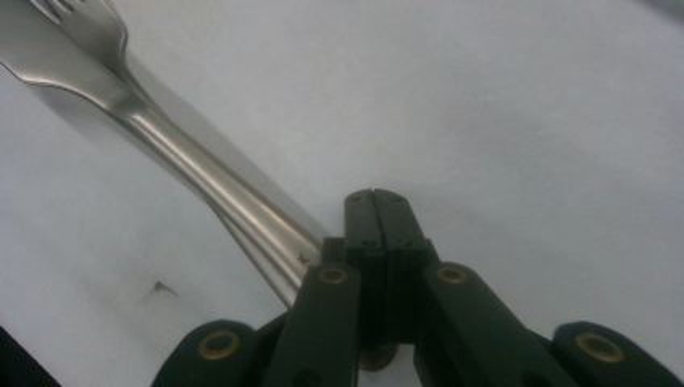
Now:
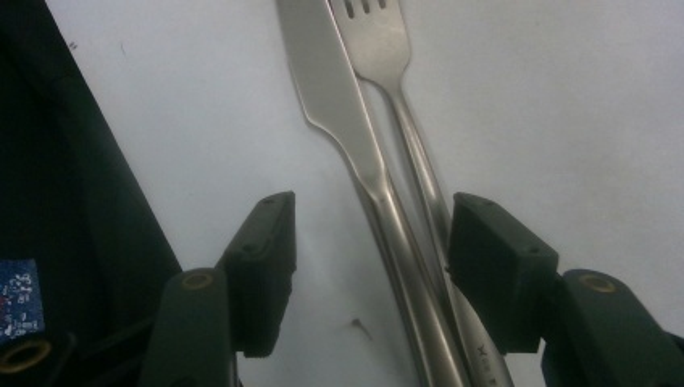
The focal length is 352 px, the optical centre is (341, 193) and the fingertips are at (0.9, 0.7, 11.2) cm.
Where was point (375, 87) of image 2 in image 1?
[99, 60]
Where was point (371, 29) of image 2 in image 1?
[82, 19]
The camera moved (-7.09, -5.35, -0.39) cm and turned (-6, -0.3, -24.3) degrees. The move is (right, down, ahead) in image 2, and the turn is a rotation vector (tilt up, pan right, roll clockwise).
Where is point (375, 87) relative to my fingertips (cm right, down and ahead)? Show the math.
Same point in image 1: (99, 60)
Lens distortion: small
With the camera's turn undone = (99, 60) rotated by (6, 0.3, 24.3) degrees = (175, -77)
Parallax in x = 175 - 375 = -200 px
Pixels from centre = 175 - 341 = -166 px
Depth = (focal length × move right - pixels from centre × move ahead) / parallax = (352 × (-7.09) - (-166) × (-0.39)) / (-200) = (-2495.68 - 64.74) / (-200) = -2560.42 / (-200) = 12.8 cm
Right of the camera = (x - centre x) × depth / focal length = (375 - 341) × 12.8 / 352 = 1.2 cm
Down from the camera = (y - centre y) × depth / focal length = (87 - 193) × 12.8 / 352 = -3.9 cm
Offset = (right, down, depth) - fingertips = (1.2, -3.9, 12.8) - (0.9, 0.7, 11.2) = (0.3, -4.6, 1.6) cm
Between the fingers? no
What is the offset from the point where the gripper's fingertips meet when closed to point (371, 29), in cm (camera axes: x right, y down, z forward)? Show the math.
Same point in image 1: (82, 19)
Lens distortion: small
With the camera's turn undone = (82, 19) rotated by (6, 0.3, 24.3) degrees = (174, -128)
Parallax in x = 174 - 371 = -197 px
Pixels from centre = 174 - 341 = -167 px
Depth = (focal length × move right - pixels from centre × move ahead) / parallax = (352 × (-7.09) - (-167) × (-0.39)) / (-197) = (-2495.68 - 65.13) / (-197) = -2560.81 / (-197) = 13.0 cm
Right of the camera = (x - centre x) × depth / focal length = (371 - 341) × 13.0 / 352 = 1.1 cm
Down from the camera = (y - centre y) × depth / focal length = (29 - 193) × 13.0 / 352 = -6.1 cm
Offset = (right, down, depth) - fingertips = (1.1, -6.1, 13.0) - (0.9, 0.7, 11.2) = (0.2, -6.8, 1.8) cm
Between the fingers? no
